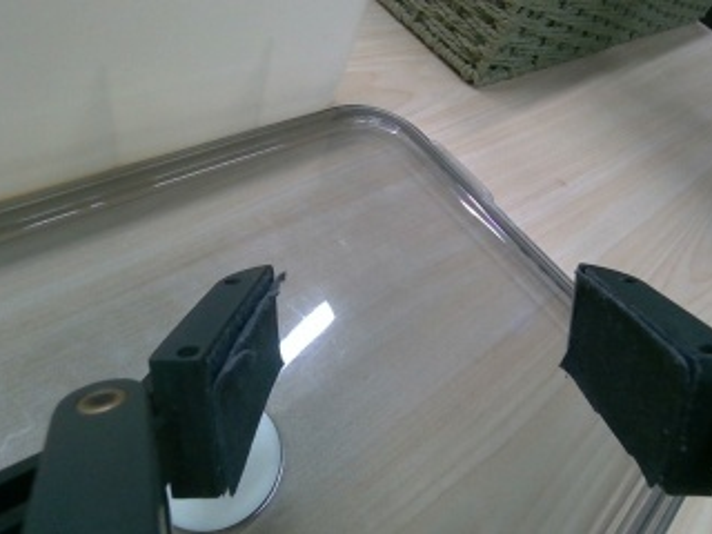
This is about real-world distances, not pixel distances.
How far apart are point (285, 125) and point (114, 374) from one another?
0.406 feet

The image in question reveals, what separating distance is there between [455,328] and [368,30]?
0.20 meters

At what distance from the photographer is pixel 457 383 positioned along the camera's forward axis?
16.9 centimetres

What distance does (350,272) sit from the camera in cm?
18.3

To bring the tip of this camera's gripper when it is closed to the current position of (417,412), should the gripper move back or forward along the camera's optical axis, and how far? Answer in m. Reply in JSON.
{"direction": "forward", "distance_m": 0.046}

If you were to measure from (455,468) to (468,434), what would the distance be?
12mm

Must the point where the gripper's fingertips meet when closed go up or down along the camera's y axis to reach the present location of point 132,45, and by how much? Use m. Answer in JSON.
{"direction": "up", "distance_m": 0.072}

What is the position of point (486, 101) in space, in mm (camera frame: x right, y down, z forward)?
(76, -97, 278)

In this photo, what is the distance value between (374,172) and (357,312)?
0.241 feet

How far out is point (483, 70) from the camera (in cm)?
27.1

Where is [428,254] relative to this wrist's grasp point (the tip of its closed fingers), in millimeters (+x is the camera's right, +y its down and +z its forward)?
(15, -13, 85)

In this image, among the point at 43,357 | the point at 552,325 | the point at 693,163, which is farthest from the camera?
the point at 693,163

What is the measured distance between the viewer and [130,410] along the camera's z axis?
64 mm

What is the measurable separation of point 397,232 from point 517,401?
0.264 feet

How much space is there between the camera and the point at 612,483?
16.2 centimetres

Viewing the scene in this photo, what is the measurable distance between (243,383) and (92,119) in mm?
118

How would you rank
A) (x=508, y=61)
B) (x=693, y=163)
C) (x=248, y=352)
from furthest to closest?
(x=693, y=163)
(x=508, y=61)
(x=248, y=352)

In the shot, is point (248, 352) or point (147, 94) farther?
point (147, 94)

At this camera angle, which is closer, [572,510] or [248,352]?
[248,352]

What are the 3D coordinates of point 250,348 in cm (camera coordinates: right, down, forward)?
(-1.8, 1.4, 8.3)

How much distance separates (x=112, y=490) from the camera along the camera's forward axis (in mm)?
51

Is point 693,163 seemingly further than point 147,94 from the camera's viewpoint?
Yes

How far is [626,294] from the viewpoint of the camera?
0.08 meters

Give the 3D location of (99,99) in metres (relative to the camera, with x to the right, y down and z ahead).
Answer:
(-0.078, -0.051, 0.150)

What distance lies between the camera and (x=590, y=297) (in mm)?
92

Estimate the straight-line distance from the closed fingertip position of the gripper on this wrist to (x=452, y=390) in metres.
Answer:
0.07

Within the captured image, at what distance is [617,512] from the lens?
156 millimetres
